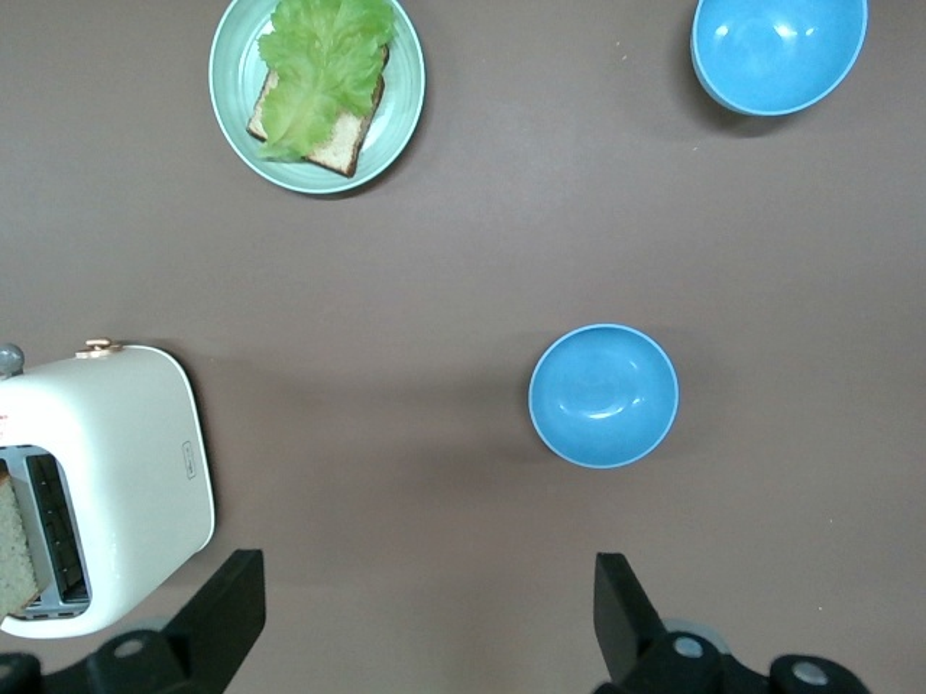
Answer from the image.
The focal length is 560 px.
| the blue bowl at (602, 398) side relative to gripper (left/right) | Right. |
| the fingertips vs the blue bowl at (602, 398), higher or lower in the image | Lower. |
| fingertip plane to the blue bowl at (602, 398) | 385mm. |
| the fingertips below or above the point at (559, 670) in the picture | Above. |
